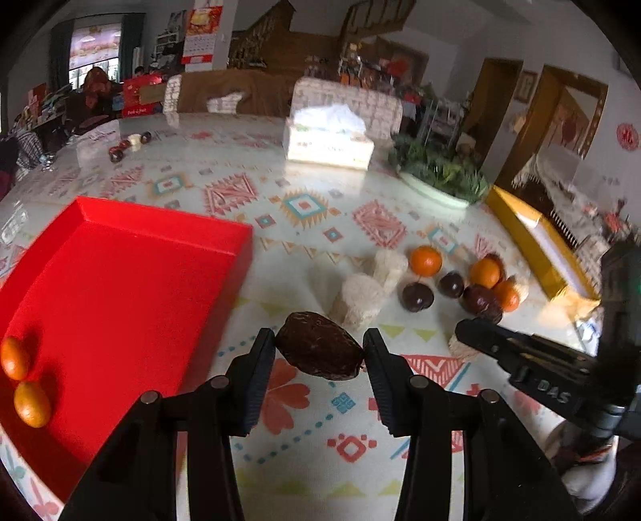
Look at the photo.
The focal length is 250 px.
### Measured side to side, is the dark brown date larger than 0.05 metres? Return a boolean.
false

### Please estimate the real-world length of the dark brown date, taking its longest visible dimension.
0.044 metres

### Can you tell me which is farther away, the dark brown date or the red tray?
the red tray

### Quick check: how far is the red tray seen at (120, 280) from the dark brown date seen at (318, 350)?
0.173 metres

